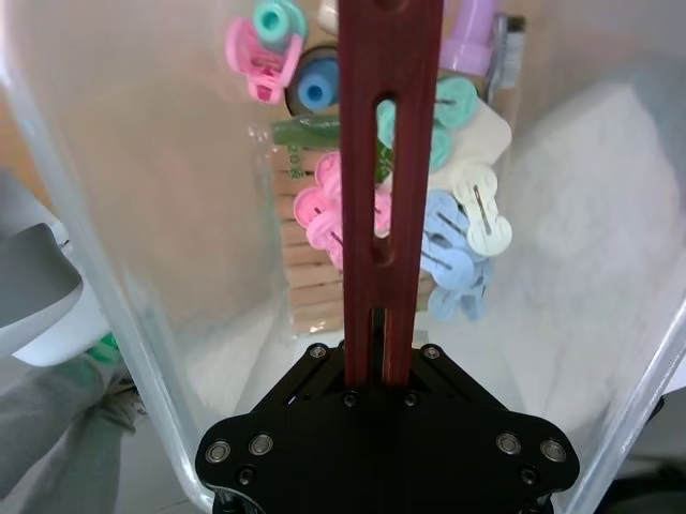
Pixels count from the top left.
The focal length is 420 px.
In camera coordinates, the spot at pixel <263, 411> has a depth of 0.120 metres.
The range from the camera to the spot at pixel <443, 471> is 0.103 metres.
From the lens, the spot at pixel <60, 484> is about 0.922 metres away.
The spot at pixel <553, 437> is at a depth of 0.111 metres.
In this image, the depth of the spot at pixel <554, 441> is roughly 0.109 metres.
Between the spot at pixel <25, 454> and the spot at pixel <491, 413>, the more distant from the lens is the spot at pixel <25, 454>.
